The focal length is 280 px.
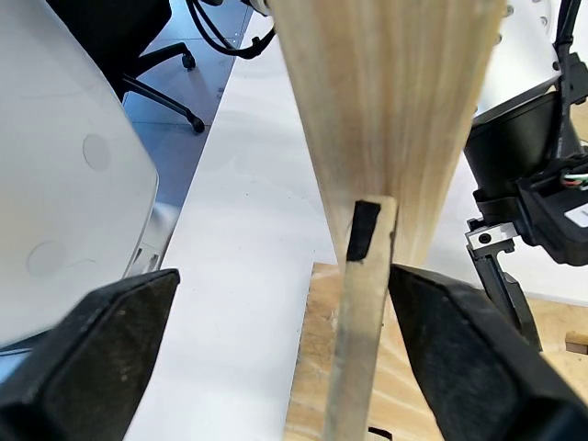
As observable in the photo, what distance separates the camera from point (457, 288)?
2.64 inches

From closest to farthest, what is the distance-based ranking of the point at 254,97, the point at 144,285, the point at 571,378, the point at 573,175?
the point at 144,285 → the point at 573,175 → the point at 571,378 → the point at 254,97

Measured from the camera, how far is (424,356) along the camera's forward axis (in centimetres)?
7.3

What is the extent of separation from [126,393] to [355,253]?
6.9cm

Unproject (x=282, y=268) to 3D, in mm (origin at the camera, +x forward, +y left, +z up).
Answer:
(241, 6, -20)

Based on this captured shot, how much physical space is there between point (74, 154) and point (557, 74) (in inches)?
9.58

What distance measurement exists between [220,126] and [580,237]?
29.4 cm

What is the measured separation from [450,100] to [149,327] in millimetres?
98

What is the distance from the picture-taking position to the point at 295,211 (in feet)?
0.834

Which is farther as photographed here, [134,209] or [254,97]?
[254,97]

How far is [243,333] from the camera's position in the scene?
231 millimetres

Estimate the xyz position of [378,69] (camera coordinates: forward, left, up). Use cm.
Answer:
(6.4, -2.0, 4.0)

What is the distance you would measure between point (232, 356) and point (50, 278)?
0.134 meters

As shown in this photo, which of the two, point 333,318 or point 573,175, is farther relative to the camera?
point 333,318

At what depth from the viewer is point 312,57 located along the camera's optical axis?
0.064 meters

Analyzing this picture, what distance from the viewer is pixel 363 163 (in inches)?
3.26

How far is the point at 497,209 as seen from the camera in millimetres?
148

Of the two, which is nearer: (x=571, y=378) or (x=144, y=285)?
(x=144, y=285)

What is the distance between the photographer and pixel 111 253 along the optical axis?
0.197m

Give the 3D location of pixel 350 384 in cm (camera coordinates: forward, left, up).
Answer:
(7.8, -1.7, -3.8)

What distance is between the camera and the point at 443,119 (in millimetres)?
72

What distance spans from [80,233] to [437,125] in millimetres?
194

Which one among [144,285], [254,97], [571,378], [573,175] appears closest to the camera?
[144,285]
